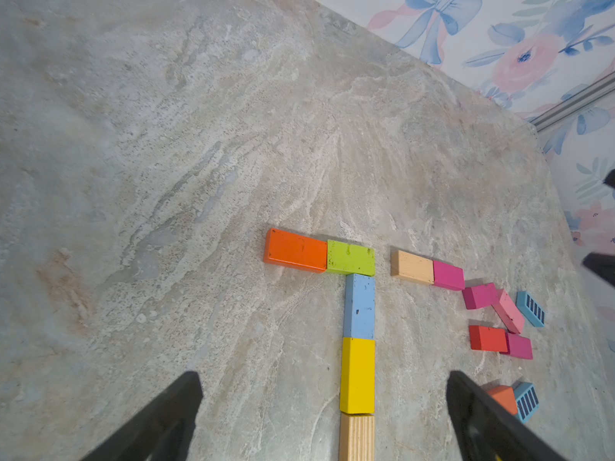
Tell me whether the jaws would still fall short of the yellow block seen at (357, 363) once pushed 70mm along their axis. Answer yes or no.
Answer:
yes
In the approach direction, what's the distance between the fingertips and the magenta block seen at (446, 274)? In millimetres, please. A rough figure will do.
Answer:
218
Would the tool's pointing direction hit within 50mm of the yellow block seen at (357, 363)? Answer yes or no.
Answer:
no
